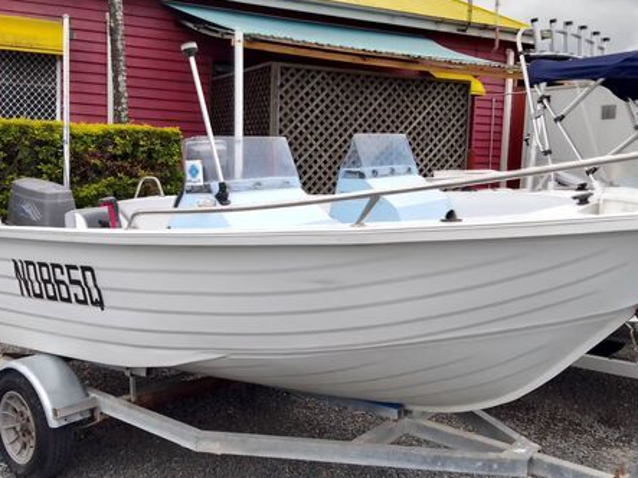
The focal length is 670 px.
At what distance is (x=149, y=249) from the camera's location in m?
2.59

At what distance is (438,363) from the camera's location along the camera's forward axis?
241 centimetres

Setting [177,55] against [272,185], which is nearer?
[272,185]

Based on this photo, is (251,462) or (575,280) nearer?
(575,280)

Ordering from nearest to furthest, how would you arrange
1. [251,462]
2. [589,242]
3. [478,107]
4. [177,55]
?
[589,242] < [251,462] < [177,55] < [478,107]

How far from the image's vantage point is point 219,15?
28.6 ft

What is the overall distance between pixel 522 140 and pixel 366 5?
4210 millimetres

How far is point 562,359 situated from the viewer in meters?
2.41

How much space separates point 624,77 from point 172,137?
3.98 meters

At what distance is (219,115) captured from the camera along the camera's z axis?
951 centimetres

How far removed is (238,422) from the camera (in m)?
3.79

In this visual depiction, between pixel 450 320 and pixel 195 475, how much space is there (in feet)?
5.15

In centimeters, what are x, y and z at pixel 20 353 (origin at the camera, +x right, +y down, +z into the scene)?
(-176, 67, 396)

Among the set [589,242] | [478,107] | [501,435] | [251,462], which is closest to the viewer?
[589,242]

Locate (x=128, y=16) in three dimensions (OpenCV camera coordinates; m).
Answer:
(-2.48, -2.90, 8.66)

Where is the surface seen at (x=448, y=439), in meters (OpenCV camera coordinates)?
(0.51, 0.78, 2.66)

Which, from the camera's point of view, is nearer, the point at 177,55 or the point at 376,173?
the point at 376,173

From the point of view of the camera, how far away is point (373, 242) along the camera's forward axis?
2212mm

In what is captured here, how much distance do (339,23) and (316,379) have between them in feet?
27.2

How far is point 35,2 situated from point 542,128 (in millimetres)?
6143

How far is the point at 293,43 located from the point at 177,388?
5.34 m

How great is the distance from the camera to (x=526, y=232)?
2116 millimetres

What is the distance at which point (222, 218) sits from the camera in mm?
3059
